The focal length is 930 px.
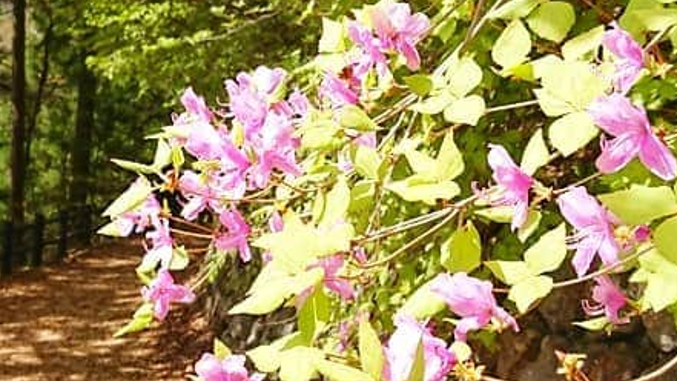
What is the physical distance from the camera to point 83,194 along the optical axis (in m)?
22.3

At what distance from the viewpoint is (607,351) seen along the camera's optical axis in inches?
132

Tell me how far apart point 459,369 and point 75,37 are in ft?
42.4

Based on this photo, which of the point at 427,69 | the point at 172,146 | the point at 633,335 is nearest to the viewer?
the point at 172,146

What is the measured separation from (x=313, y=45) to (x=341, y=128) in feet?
15.5

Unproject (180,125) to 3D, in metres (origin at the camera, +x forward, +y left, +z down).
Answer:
(1.61, 0.28, -0.12)

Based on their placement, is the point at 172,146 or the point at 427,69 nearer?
the point at 172,146

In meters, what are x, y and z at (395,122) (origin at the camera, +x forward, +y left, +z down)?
(1.79, -0.11, -0.13)

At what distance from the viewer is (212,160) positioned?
1628 mm

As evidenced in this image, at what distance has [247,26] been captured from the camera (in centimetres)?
757

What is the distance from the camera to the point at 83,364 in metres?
8.92

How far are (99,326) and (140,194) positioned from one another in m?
9.53

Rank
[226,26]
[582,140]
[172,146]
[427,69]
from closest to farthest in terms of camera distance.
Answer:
[582,140], [172,146], [427,69], [226,26]

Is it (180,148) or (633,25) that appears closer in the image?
(633,25)

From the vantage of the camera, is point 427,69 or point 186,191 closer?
point 186,191

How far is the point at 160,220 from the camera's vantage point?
1.66m

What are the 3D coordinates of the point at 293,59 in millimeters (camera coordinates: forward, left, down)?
(4993, 247, -711)

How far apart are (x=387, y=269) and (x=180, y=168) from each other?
1.90 feet

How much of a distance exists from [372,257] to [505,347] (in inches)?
82.2

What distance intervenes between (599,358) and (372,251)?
181 cm

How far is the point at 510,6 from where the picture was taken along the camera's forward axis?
4.77ft

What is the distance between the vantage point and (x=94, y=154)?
85.5 feet

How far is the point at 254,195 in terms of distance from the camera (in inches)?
69.0
